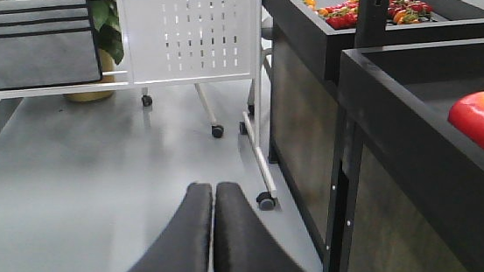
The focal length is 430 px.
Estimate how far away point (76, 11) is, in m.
1.384
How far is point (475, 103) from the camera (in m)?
0.545
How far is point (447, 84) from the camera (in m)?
0.802
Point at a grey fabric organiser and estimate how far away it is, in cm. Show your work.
Location: (36, 43)
Edges: (26, 0), (32, 87)
Apparent span = sqrt((32 - 26)^2 + (87 - 0)^2) = 87 px
Actual span ≈ 29.7 cm
Depth = focal length * actual span / apparent span = 430 * 29.7 / 87 = 146.8 cm
